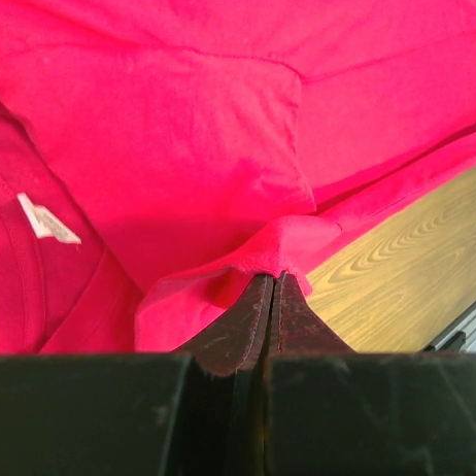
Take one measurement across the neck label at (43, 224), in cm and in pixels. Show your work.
Actual span ≈ 1.5 cm
Opposite edges: (35, 234), (53, 214)
Span in the image = √((53 − 35)² + (234 − 214)²) = 27 px
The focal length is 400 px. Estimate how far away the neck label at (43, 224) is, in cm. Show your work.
Distance = focal length × actual span / span in the image = 400 × 1.5 / 27 = 22.2 cm
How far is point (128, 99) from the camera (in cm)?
23.4
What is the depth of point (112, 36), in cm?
22.0
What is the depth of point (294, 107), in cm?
32.9
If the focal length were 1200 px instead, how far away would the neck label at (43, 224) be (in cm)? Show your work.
Distance = focal length × actual span / span in the image = 1200 × 1.5 / 27 = 66.7 cm
